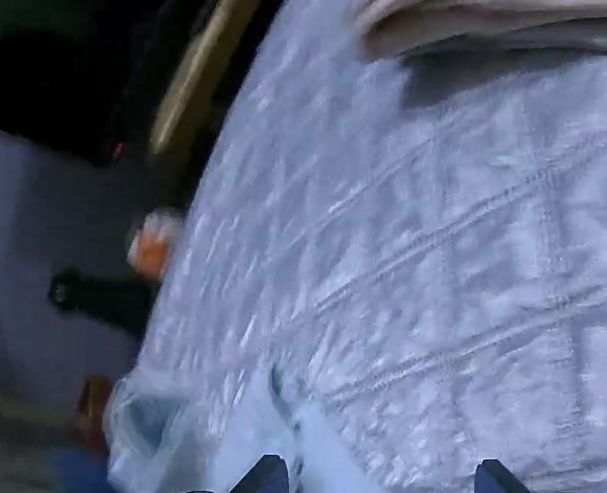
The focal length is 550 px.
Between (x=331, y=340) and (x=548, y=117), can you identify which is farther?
(x=331, y=340)

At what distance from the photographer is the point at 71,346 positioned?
1.576m

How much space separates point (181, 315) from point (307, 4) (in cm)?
35.6

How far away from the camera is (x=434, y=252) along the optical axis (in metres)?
0.241

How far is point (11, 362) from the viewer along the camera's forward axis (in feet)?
4.999

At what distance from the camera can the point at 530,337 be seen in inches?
6.99

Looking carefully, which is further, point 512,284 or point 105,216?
point 105,216

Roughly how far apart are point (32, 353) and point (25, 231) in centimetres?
37.6

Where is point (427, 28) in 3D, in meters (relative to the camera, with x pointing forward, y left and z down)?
(0.232, -0.052, -0.099)

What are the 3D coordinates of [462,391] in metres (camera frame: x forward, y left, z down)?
(0.198, -0.060, 0.054)

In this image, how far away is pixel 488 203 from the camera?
0.714 feet

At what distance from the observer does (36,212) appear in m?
1.436

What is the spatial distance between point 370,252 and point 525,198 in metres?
0.104

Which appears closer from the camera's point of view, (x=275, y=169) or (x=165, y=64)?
(x=275, y=169)

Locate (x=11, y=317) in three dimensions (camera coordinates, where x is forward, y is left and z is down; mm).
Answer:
(1489, 876, 173)

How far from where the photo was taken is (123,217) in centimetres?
153.2

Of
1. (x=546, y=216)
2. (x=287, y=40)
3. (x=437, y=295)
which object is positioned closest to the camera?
(x=546, y=216)

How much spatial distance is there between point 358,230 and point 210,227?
1.004 ft

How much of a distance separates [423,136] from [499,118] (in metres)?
0.053

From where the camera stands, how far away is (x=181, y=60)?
1192 mm

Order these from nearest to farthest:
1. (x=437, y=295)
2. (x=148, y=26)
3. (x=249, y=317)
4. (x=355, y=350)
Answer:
(x=437, y=295) → (x=355, y=350) → (x=249, y=317) → (x=148, y=26)

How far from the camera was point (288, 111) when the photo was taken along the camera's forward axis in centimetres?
48.1
